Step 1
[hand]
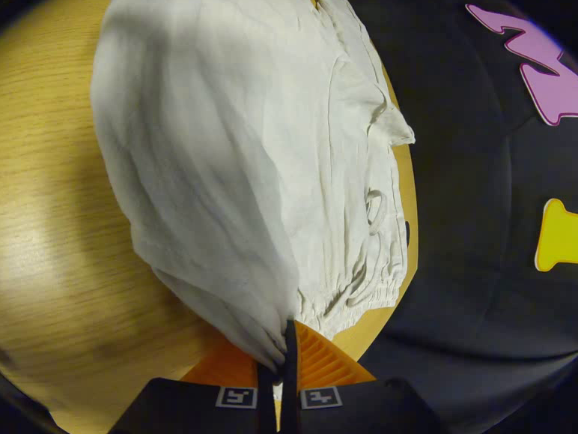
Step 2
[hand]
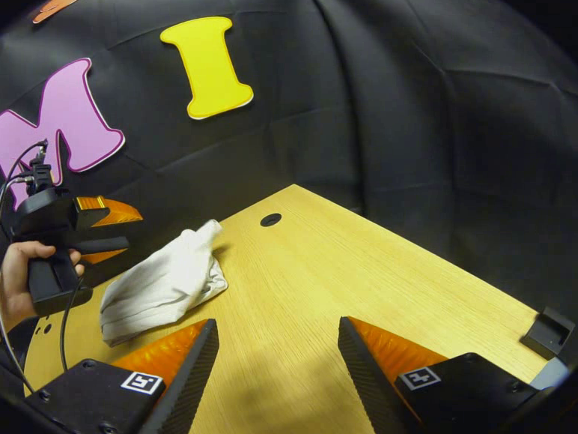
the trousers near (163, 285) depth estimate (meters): 0.380
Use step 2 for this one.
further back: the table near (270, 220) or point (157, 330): table near (270, 220)
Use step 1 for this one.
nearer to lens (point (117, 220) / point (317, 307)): point (117, 220)
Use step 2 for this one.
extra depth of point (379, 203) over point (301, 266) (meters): 0.306
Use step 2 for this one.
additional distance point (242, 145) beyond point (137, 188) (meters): 0.108
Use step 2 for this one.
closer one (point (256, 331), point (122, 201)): point (256, 331)
